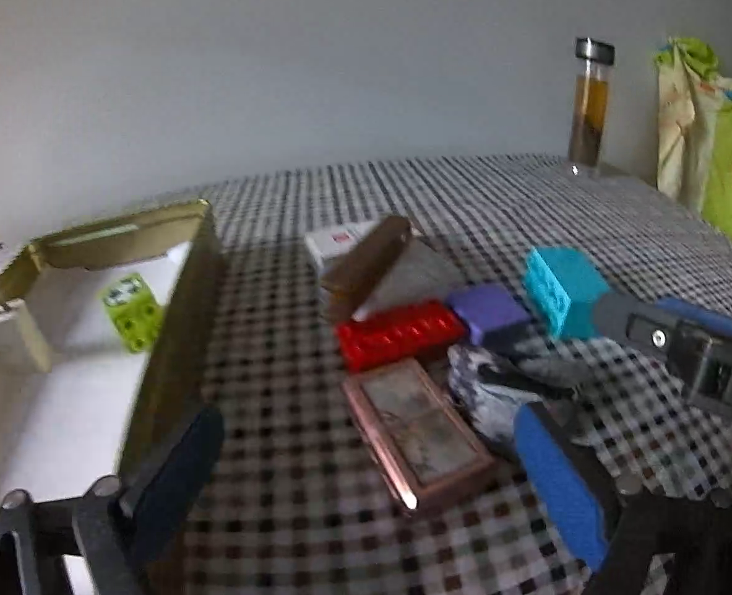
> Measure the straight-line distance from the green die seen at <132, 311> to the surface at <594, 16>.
0.745 meters
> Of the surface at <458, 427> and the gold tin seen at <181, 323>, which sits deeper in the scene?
The gold tin seen at <181, 323>
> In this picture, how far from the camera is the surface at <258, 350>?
0.212 meters
